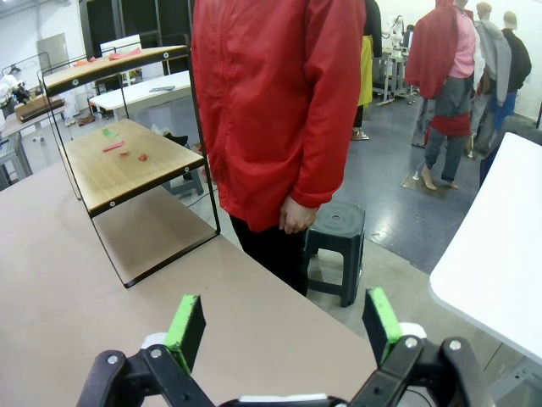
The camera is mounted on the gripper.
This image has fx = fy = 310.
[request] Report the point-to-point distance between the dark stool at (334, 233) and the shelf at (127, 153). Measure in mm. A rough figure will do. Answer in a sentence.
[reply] It comes to 893 millimeters.
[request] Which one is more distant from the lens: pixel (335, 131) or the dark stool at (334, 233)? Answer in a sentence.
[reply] The dark stool at (334, 233) is the farther one.
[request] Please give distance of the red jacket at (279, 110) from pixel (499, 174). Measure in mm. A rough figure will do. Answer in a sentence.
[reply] I'd say 718 millimeters.
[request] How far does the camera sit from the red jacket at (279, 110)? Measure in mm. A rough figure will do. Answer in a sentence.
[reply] The depth is 539 millimeters.
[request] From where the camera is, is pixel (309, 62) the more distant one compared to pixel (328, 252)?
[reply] no
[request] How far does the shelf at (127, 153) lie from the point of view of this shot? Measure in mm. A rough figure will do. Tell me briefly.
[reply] Maybe 528 millimeters.
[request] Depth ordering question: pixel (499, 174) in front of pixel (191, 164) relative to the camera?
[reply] no
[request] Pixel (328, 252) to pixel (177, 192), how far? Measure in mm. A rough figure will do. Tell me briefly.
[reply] 1268 millimeters
